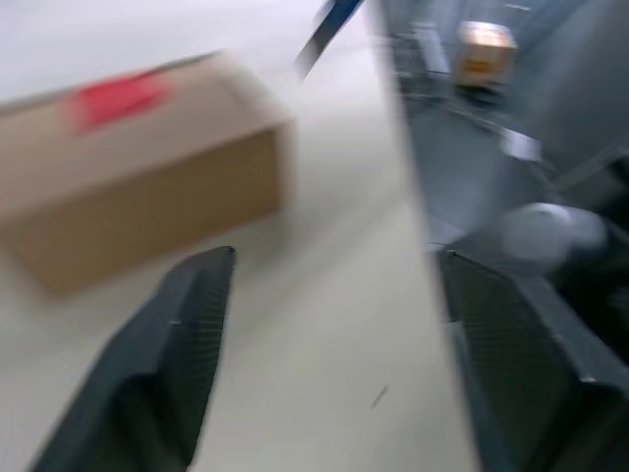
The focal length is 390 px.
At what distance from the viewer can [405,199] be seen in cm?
28.5

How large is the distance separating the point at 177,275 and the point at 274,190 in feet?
0.60

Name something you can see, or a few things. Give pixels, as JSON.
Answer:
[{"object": "box", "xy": [137, 166]}]

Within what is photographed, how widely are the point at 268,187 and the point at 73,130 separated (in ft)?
0.37

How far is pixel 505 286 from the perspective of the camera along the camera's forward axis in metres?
0.07

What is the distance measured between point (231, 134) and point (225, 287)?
0.14 metres

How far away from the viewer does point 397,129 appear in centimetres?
34.4

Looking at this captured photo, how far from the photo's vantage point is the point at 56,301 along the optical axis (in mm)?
225

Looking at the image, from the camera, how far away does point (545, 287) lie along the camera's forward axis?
0.07 metres

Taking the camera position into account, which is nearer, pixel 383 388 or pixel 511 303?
pixel 511 303

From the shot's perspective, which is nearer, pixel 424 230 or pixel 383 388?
pixel 383 388

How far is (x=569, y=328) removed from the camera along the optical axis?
0.06 m

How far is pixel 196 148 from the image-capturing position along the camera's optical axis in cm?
20.3

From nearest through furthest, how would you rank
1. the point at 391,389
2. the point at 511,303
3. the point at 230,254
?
1. the point at 511,303
2. the point at 230,254
3. the point at 391,389

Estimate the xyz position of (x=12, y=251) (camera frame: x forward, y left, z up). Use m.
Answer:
(0.182, 0.144, -0.007)

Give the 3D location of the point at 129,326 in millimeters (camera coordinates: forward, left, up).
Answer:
(65, 31, -15)

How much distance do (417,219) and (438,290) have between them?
0.06 m

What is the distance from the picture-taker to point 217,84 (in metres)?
0.24
